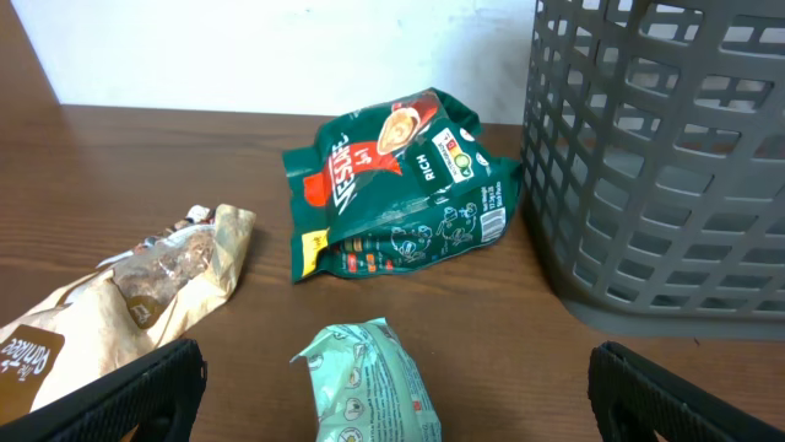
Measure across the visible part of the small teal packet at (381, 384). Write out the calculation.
Actual span ≈ 6.0 cm
Edges: (317, 404), (419, 373)
Span in the image = √((419 - 317)² + (404 - 373)²) = 107 px
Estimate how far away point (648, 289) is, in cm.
24.4
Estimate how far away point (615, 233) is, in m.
0.24
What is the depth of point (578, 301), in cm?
30.0
